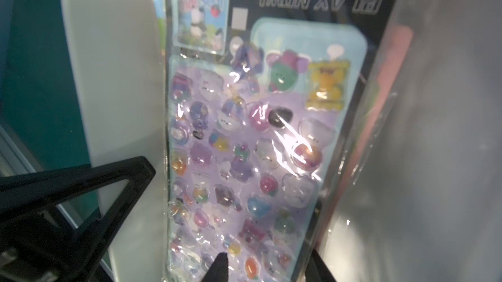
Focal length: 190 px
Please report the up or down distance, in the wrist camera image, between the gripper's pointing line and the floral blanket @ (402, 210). no floral blanket in view
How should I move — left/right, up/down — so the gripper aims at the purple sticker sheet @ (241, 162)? left: 0.01 m and up: 0.04 m
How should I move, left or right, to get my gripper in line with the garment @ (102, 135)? not found
